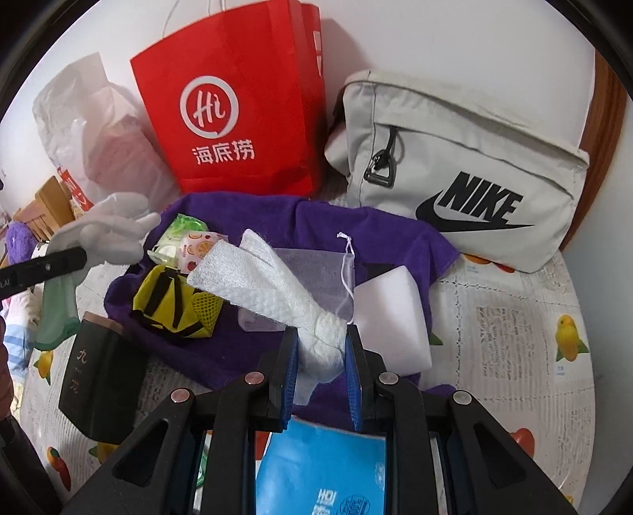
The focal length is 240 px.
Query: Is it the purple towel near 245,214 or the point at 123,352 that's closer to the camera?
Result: The point at 123,352.
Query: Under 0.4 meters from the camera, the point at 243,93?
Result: Yep.
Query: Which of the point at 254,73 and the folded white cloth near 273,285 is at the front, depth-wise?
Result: The folded white cloth near 273,285.
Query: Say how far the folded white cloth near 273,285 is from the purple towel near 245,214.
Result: 0.200 meters.
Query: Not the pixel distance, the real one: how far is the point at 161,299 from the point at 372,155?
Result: 0.273 meters.
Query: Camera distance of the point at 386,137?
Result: 0.217 meters.
